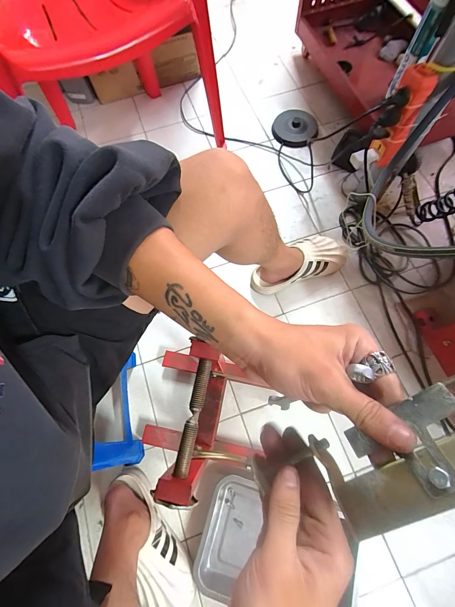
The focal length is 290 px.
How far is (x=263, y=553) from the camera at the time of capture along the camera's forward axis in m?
0.183

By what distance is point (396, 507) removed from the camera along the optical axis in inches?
6.68

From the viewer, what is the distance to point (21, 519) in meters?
0.242

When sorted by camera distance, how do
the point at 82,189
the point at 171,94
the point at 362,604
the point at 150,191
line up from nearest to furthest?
the point at 82,189
the point at 150,191
the point at 362,604
the point at 171,94

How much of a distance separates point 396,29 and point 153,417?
185.7 centimetres

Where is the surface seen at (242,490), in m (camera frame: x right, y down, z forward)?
(0.035, 0.433, 0.661)

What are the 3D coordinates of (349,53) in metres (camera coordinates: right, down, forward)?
(0.542, -1.112, 1.269)

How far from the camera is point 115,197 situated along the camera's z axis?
0.217m

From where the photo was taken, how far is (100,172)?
0.707ft

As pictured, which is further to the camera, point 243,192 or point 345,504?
point 243,192

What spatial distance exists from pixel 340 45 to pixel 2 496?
5.786 feet

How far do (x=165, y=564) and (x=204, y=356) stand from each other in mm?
482

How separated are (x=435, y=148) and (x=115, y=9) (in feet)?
3.693

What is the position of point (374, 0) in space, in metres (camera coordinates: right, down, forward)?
(0.676, -1.395, 1.315)

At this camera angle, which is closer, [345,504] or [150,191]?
[345,504]

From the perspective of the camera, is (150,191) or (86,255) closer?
(86,255)

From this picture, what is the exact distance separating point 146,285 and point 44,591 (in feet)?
1.058

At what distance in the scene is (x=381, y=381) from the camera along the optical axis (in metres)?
0.198

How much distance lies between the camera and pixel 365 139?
28.00 inches

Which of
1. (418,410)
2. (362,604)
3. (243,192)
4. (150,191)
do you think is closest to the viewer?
(418,410)

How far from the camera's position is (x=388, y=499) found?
0.173 meters

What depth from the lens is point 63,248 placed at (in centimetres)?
22.3

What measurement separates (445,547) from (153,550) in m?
0.632
